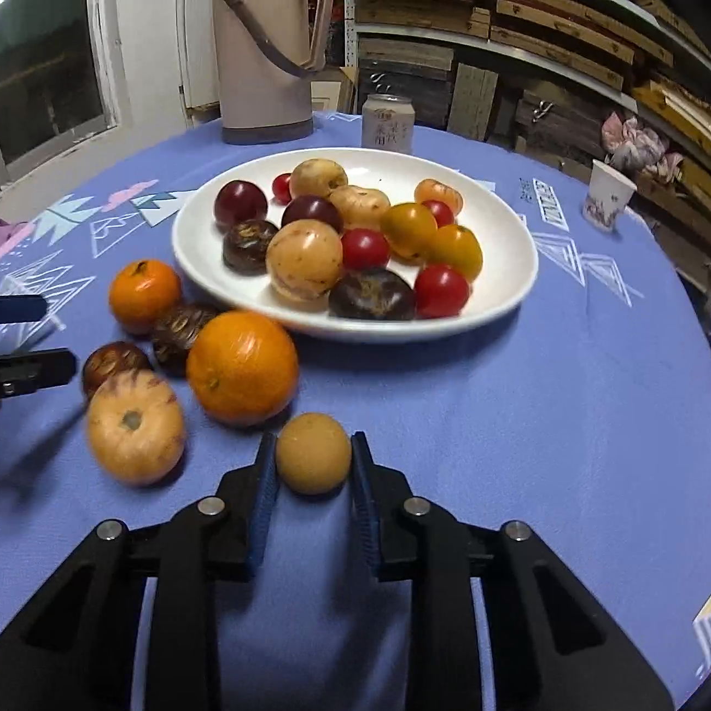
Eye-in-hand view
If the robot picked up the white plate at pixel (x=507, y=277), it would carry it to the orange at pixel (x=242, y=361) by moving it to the left in the frame.
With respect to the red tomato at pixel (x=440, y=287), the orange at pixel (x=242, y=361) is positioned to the left in the frame.
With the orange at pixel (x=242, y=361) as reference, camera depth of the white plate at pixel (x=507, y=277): farther.
